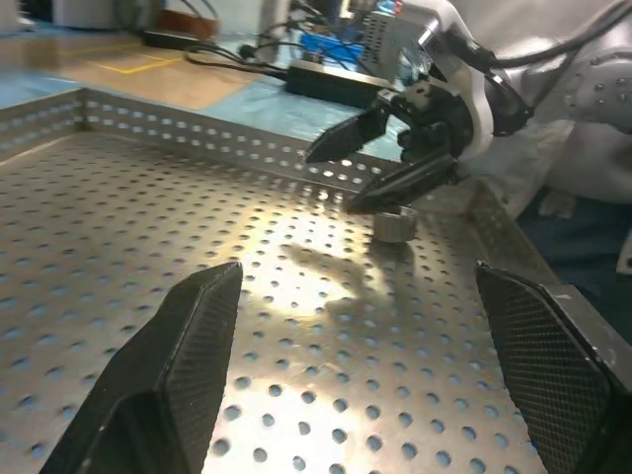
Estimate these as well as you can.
**How much distance separates the camera from the point at (73, 318)?**
18 centimetres

**depth of the point at (324, 442)**
15 centimetres

**Which of the two, the point at (97, 302) or the point at (603, 367), is further from the camera?**
the point at (97, 302)

**Kindly provide the distance between the point at (19, 141) and the point at (73, 318).**
21 centimetres

